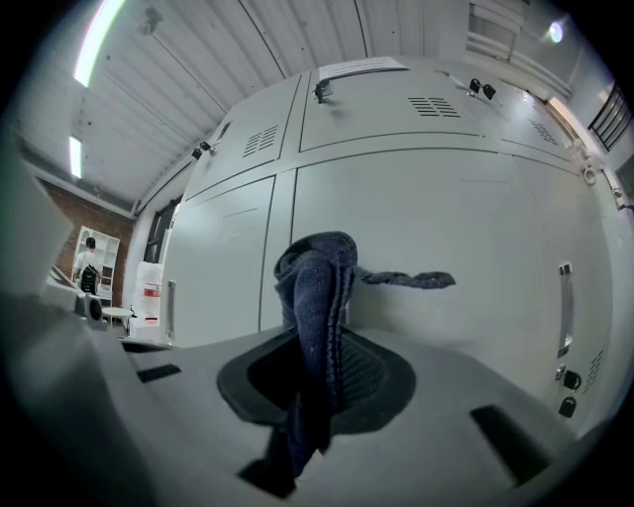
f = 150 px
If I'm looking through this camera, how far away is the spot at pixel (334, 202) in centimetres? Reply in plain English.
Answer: The estimated depth of the spot at pixel (334, 202) from the camera is 14.4 centimetres.
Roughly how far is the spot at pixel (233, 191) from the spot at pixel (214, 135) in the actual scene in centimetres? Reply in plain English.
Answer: The distance from the spot at pixel (233, 191) to the spot at pixel (214, 135) is 34.6 centimetres.
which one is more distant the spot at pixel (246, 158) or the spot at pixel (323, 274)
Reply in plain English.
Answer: Between the spot at pixel (246, 158) and the spot at pixel (323, 274), the more distant from the lens is the spot at pixel (246, 158).
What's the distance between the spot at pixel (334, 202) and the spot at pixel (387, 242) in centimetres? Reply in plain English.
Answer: The distance of the spot at pixel (334, 202) from the spot at pixel (387, 242) is about 6.4 centimetres.
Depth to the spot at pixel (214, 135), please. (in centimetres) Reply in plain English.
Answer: Looking through the camera, the spot at pixel (214, 135) is about 33.5 centimetres away.
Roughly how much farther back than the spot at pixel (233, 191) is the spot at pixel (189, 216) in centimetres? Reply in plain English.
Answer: Depth-wise, the spot at pixel (189, 216) exceeds the spot at pixel (233, 191) by 3.4 centimetres.
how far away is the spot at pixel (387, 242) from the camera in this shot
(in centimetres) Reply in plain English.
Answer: The range from the camera to the spot at pixel (387, 242) is 11.9 centimetres.
